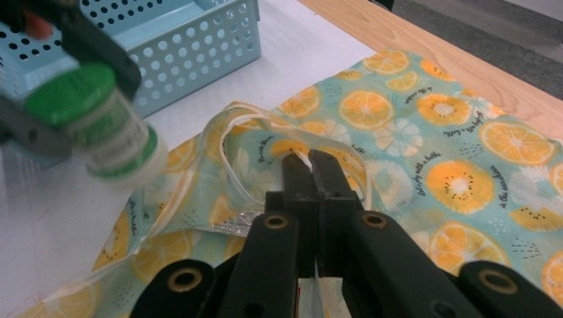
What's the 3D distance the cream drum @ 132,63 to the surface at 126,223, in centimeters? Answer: no cream drum in view
Distance of the bottle @ 109,130 from the lens, in centimeters? Answer: 12.2
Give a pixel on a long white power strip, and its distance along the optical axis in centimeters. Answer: long white power strip not visible
